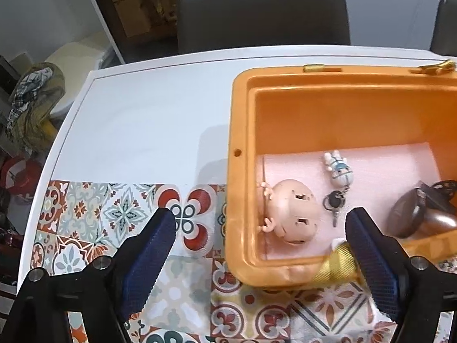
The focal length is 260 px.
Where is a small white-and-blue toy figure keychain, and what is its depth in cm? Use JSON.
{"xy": [336, 163], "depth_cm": 31.0}
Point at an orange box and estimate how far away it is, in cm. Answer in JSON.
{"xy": [316, 106], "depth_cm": 27.0}
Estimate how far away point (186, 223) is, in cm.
31.4
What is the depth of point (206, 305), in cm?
25.4
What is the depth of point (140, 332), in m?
0.232
